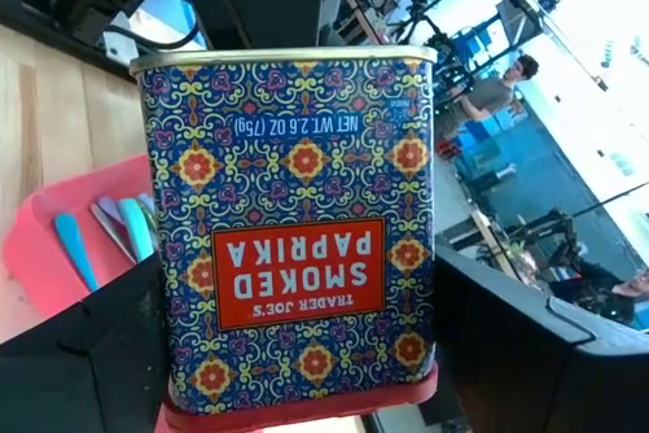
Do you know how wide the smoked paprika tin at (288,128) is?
57 mm
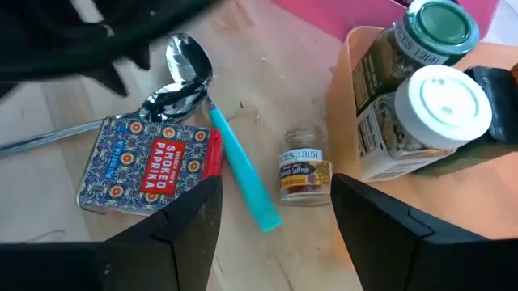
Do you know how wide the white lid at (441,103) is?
45 mm
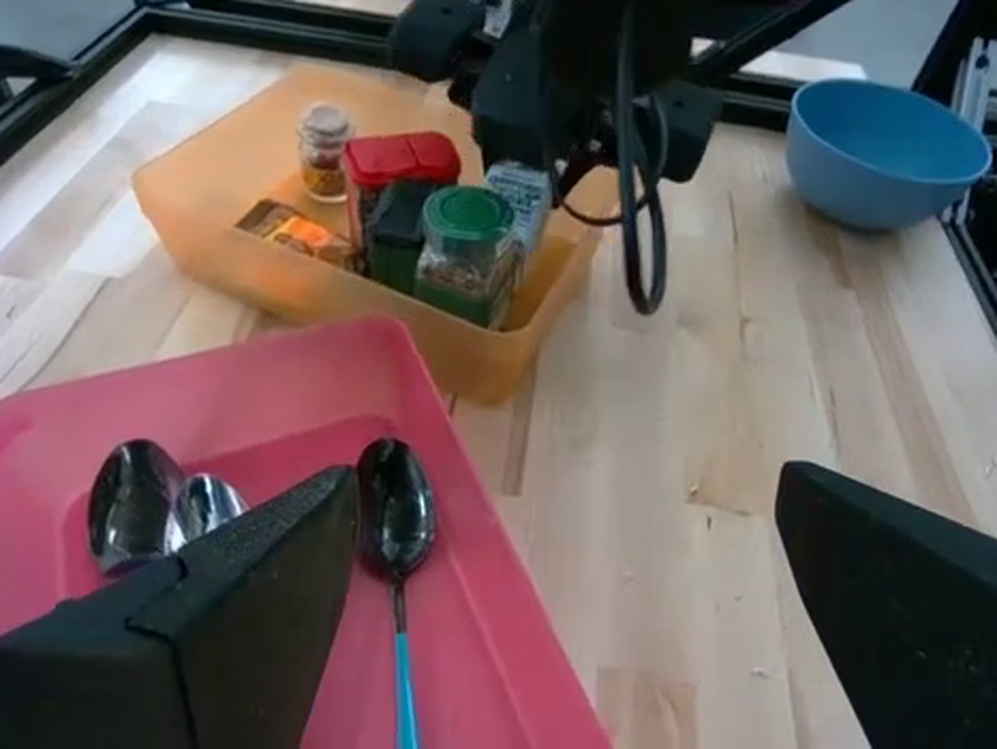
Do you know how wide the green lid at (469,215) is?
43 mm
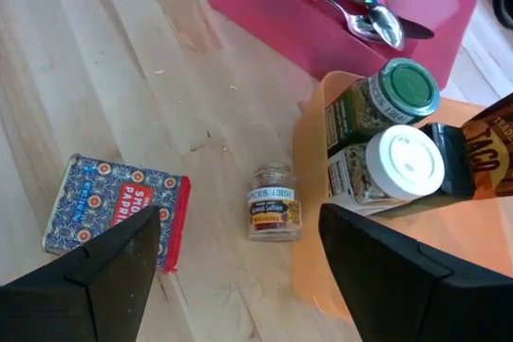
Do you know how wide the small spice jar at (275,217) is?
38 mm
